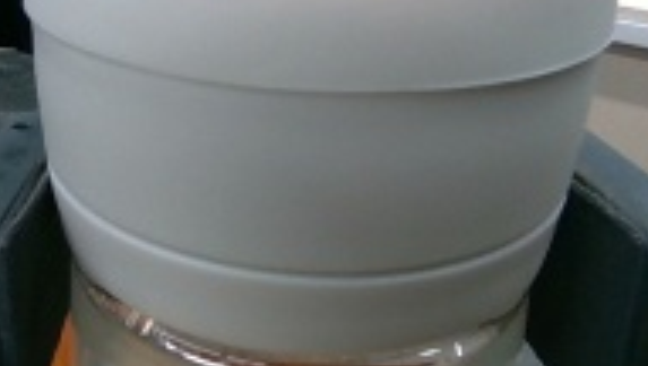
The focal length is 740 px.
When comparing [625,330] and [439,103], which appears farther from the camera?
[625,330]

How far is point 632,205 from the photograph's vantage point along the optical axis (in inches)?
3.12

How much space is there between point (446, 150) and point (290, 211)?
0.042 ft

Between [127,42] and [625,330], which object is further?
[625,330]

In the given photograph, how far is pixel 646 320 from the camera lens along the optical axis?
7.7 cm

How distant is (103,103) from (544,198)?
1.57 inches

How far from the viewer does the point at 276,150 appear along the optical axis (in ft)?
0.180

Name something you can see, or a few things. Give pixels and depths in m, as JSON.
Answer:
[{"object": "white-lidded jar", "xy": [317, 191], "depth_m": 0.057}]

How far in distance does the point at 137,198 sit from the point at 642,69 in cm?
152.1

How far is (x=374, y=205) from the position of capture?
0.191 ft

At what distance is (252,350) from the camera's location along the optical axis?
65mm

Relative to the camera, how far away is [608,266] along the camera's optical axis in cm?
8.0

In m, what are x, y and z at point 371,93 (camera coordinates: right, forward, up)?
(0.003, 0.053, 0.006)

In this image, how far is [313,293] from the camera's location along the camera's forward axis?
62 mm

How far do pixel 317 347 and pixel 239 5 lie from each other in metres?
0.031

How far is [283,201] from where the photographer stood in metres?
0.057

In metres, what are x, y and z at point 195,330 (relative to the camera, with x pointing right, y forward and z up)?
(-0.011, 0.065, -0.013)
